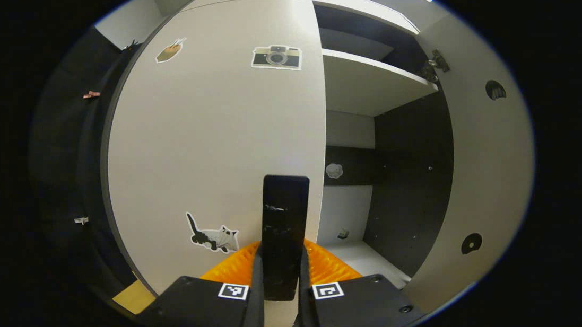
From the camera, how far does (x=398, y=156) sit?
1.213ft

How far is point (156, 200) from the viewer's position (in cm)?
13.2

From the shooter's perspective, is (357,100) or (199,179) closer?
(199,179)

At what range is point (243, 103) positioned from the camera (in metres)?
0.14

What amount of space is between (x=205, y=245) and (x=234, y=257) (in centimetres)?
5.8

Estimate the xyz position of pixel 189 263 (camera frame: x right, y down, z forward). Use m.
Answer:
(-0.113, 0.131, 0.137)

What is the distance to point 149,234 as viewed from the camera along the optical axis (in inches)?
5.13

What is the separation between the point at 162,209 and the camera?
133 millimetres

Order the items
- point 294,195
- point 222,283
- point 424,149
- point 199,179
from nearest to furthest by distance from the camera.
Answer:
point 222,283, point 294,195, point 199,179, point 424,149

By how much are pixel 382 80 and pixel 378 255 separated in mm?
483

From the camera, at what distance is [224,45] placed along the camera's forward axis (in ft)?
0.45

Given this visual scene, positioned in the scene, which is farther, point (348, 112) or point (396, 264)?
point (348, 112)

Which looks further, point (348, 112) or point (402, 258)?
point (348, 112)

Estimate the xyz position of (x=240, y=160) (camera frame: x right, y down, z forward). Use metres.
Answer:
(-0.043, -0.003, 0.141)

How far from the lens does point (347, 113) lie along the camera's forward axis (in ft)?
1.52

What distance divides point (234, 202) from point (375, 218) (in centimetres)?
45.6

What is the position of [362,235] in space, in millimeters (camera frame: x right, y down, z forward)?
(240, 270, 482)

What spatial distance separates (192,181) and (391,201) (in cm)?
44.6

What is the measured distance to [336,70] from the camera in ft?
0.76

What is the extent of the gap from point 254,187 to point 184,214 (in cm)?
8.1

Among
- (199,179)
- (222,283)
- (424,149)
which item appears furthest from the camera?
(424,149)

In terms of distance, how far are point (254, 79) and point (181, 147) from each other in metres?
0.10

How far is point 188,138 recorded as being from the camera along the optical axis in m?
0.14
